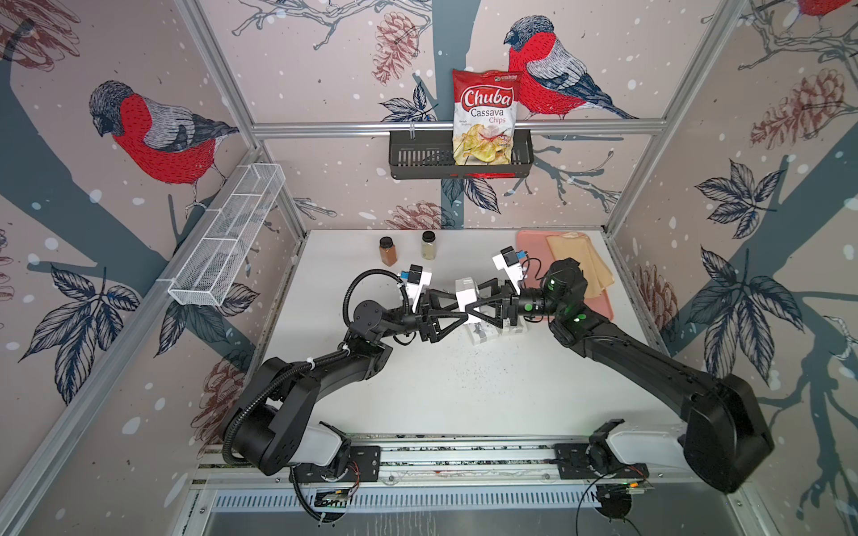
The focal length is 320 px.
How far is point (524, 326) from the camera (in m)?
0.94
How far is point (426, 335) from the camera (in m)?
0.65
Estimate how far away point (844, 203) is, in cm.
53.0
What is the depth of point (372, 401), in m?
0.87
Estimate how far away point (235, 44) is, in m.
0.79
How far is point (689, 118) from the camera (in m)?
0.88
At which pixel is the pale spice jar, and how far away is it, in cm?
(428, 244), 108.7 cm
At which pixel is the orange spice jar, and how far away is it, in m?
(389, 254), 1.095 m
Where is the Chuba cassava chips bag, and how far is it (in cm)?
(485, 102), 84.0 cm
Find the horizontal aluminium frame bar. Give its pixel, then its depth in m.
(259, 128), 0.937 m
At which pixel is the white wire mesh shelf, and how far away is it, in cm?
(212, 257), 74.4 cm
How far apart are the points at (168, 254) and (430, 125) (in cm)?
70.9
